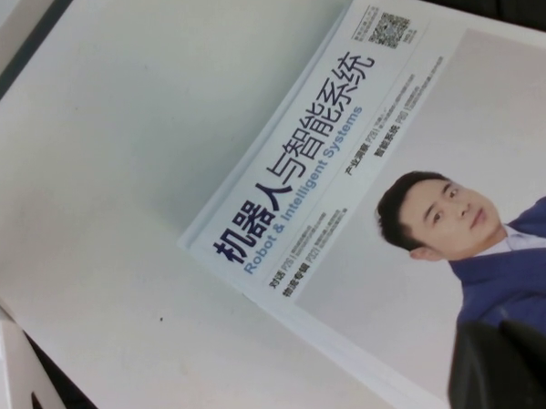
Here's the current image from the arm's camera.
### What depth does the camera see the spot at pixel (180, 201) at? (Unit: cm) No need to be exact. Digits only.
45

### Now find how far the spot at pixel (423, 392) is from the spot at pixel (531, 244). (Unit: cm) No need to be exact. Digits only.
10

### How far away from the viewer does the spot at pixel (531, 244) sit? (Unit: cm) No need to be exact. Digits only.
29

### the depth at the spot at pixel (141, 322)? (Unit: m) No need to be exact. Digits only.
0.42

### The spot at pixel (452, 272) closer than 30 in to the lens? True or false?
true

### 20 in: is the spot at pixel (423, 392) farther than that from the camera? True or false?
false

